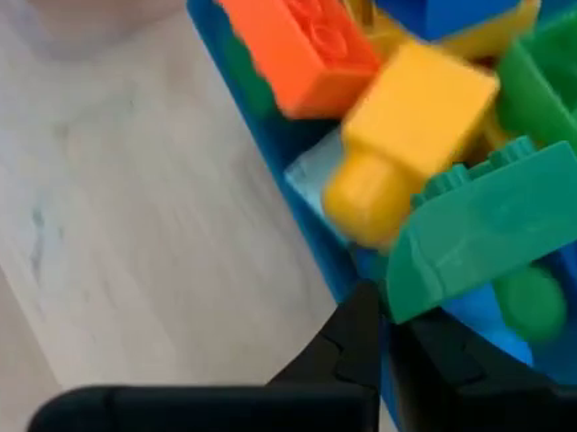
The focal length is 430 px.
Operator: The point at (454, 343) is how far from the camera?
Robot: 6.6 centimetres
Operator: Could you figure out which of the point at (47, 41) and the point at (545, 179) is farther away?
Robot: the point at (47, 41)
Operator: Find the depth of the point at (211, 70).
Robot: 22.0 centimetres
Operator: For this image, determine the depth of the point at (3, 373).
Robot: 19.1 centimetres
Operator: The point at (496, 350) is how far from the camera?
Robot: 6.4 centimetres
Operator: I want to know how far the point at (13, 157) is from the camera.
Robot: 21.8 centimetres
